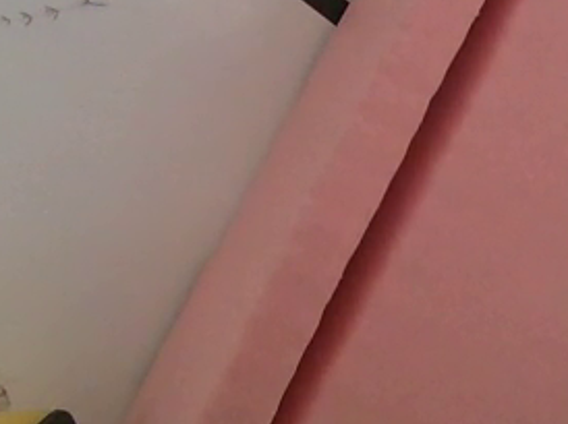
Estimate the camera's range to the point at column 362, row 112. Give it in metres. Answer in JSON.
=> {"value_m": 0.077}
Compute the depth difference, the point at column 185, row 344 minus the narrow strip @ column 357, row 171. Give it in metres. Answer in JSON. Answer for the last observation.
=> {"value_m": 0.021}
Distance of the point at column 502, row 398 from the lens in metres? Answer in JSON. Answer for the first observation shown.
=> {"value_m": 0.081}
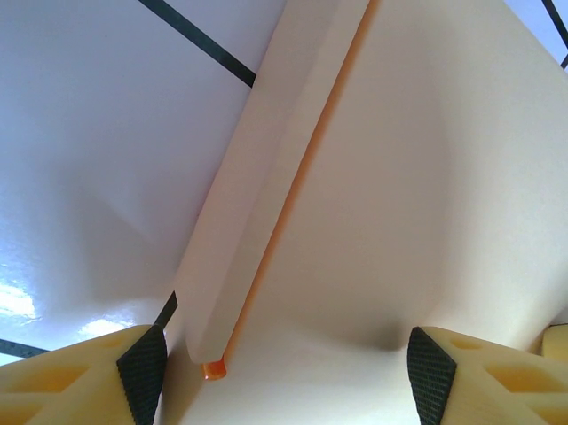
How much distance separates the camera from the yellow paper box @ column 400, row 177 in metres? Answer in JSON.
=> {"value_m": 0.087}
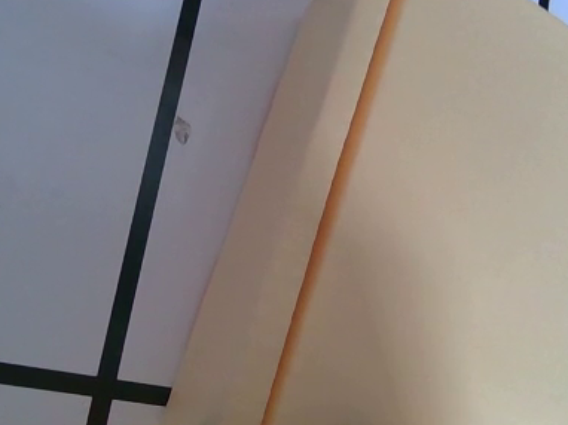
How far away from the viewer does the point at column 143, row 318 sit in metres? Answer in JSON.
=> {"value_m": 0.120}
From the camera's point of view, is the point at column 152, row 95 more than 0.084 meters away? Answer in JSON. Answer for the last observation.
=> {"value": true}
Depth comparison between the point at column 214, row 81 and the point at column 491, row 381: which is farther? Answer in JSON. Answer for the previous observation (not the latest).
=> {"value": "point at column 214, row 81"}
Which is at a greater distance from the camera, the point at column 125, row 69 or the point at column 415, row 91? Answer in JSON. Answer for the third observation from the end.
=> {"value": "point at column 125, row 69"}
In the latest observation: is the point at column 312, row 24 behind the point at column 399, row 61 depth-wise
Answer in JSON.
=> {"value": true}
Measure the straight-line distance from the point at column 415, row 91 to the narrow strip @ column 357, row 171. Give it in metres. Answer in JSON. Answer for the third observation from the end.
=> {"value_m": 0.010}
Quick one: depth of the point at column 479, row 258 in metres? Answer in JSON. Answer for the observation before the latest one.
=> {"value_m": 0.107}
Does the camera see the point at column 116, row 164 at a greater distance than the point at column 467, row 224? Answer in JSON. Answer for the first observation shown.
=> {"value": true}
